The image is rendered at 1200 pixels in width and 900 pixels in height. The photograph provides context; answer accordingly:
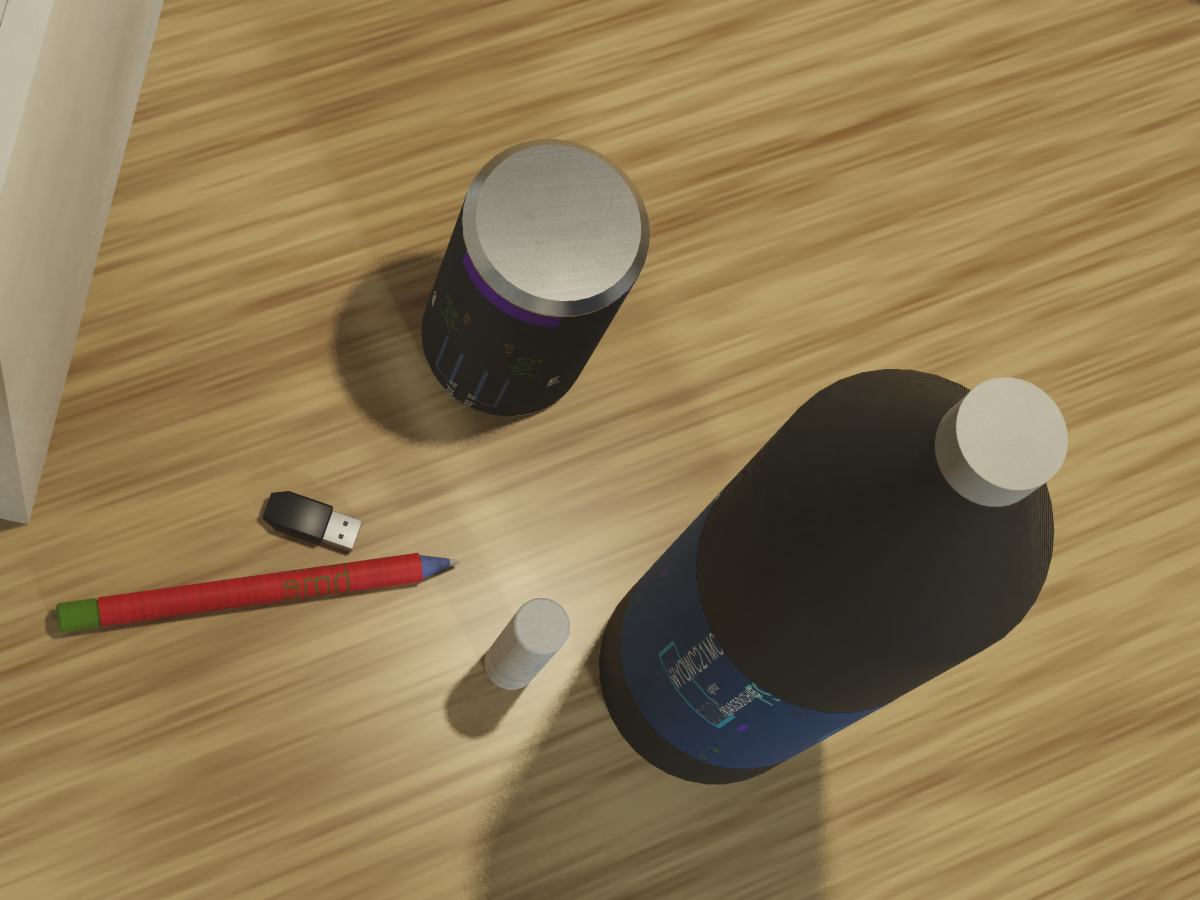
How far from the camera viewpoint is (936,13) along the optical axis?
0.957 m

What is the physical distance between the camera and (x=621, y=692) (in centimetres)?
81.2

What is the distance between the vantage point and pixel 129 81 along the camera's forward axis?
824mm

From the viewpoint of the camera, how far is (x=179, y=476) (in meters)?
0.831

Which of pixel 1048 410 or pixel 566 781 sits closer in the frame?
pixel 1048 410

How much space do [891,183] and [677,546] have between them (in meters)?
0.254

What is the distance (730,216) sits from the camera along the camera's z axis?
2.980ft

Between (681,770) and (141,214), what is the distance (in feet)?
0.981

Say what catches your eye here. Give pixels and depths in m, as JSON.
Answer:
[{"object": "can", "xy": [533, 275], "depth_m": 0.751}, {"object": "cylinder", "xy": [527, 643], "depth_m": 0.768}]

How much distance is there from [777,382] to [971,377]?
8.4 centimetres

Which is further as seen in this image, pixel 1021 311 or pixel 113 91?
pixel 1021 311

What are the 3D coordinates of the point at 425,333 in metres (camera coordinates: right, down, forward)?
(-0.067, -0.045, 0.851)

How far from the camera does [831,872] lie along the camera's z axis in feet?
2.746

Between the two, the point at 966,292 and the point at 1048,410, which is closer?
the point at 1048,410

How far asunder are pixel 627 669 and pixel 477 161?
227 mm

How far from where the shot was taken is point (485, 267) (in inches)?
29.53

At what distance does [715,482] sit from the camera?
0.873 m

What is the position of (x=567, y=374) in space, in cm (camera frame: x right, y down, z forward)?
(-1.2, -2.8, 82.7)
